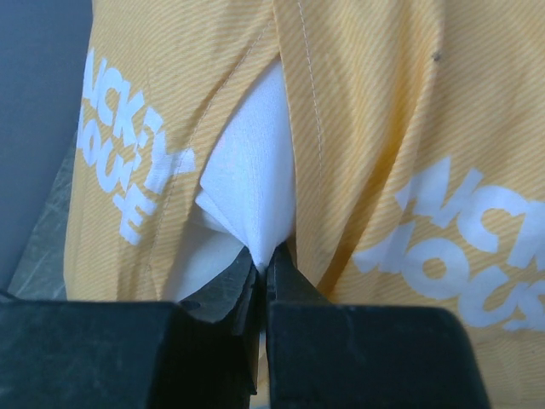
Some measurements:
**Question:** Find the distance between the surface at column 146, row 238 and the surface at column 490, row 178.
A) 3 in
B) 5 in
**Answer:** B

**Question:** Depth of the surface at column 142, row 198 from the viewer?
A) 3 in
B) 11 in
C) 5 in
D) 1 in
**Answer:** C

**Question:** Need to know if the surface at column 185, row 271 is further from the camera than the surface at column 490, row 178.
A) No
B) Yes
**Answer:** B

**Question:** Distance from camera: which is greater, the surface at column 137, row 187 or the surface at column 299, row 143?
A) the surface at column 299, row 143
B) the surface at column 137, row 187
**Answer:** B

**Question:** How far is the surface at column 170, row 151 from the surface at column 137, row 187?
A) 2 in
B) 1 in
**Answer:** B

**Question:** Please tell me the depth of the surface at column 146, row 238 as seen from the camera.
A) 11 in
B) 6 in
C) 3 in
D) 1 in
**Answer:** B

**Question:** Estimate the camera's range to the surface at column 170, row 151.
A) 3 in
B) 5 in
C) 8 in
D) 12 in
**Answer:** B

